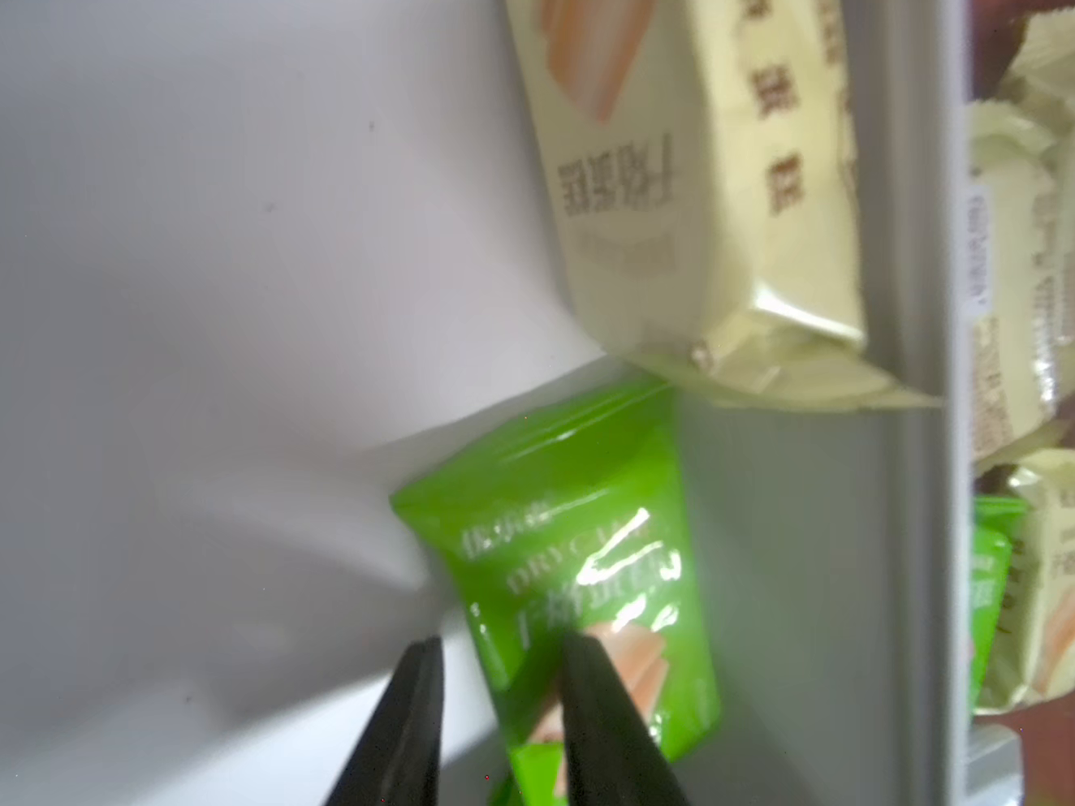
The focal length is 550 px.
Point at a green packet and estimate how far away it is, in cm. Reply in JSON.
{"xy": [547, 515], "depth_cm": 9.0}
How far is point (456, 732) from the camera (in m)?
0.11
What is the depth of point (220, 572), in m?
0.09
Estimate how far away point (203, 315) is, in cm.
8.1
